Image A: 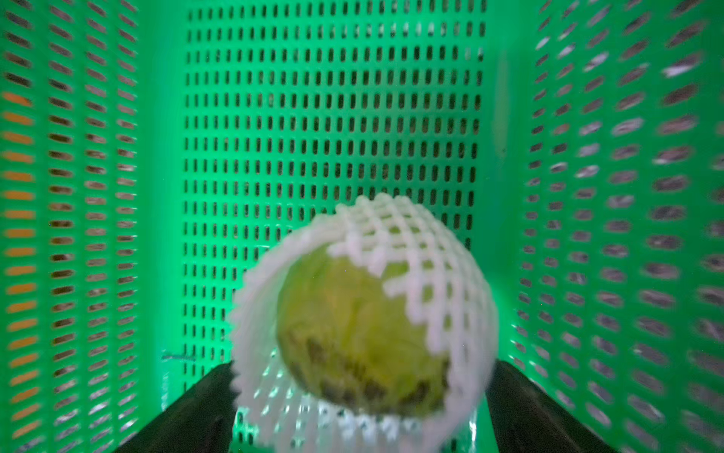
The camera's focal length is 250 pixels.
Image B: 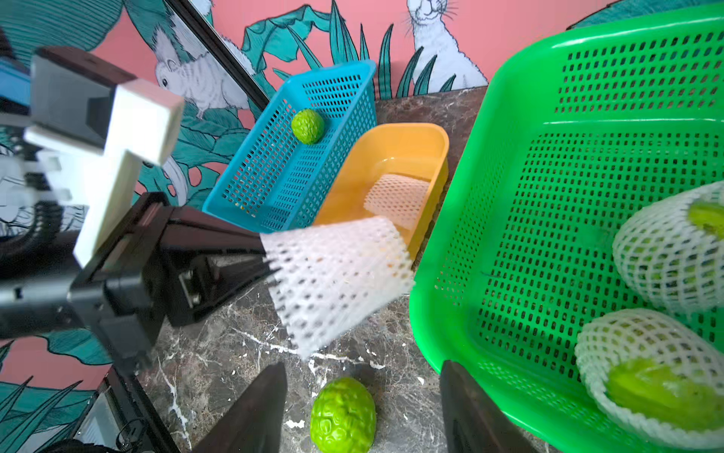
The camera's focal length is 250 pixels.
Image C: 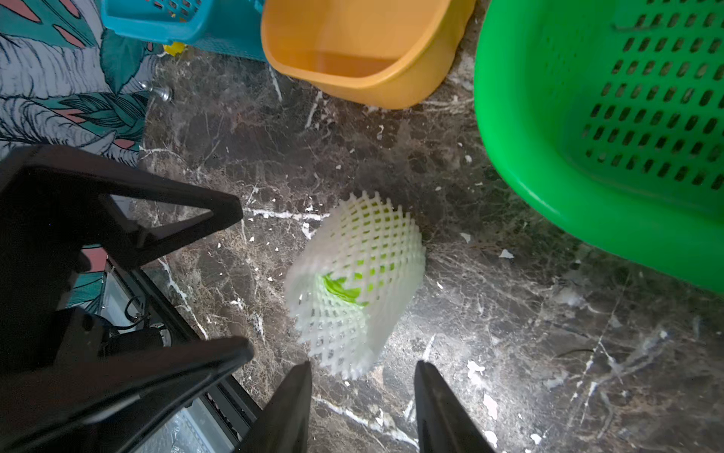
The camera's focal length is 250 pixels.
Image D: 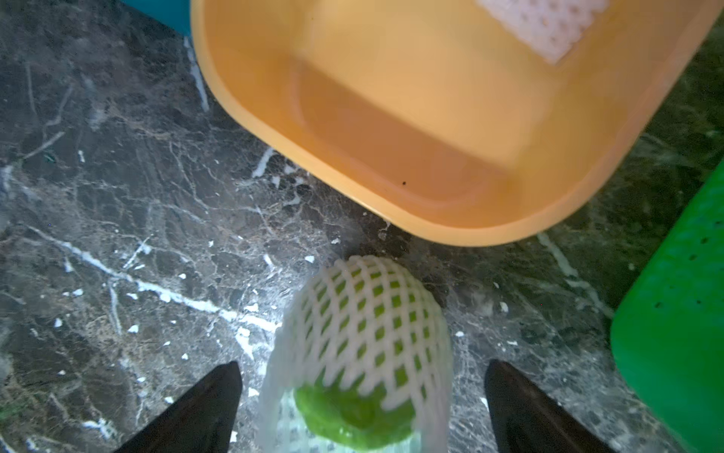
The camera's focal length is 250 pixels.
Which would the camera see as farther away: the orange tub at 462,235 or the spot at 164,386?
the spot at 164,386
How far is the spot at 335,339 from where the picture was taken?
approx. 3.8 inches
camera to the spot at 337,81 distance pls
approx. 6.0 inches
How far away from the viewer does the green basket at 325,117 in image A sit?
approx. 5.5 inches
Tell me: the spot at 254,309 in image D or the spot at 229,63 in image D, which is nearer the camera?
the spot at 229,63 in image D
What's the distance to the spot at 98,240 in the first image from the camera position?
approx. 5.1 inches
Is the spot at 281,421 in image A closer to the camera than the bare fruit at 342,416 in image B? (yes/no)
yes
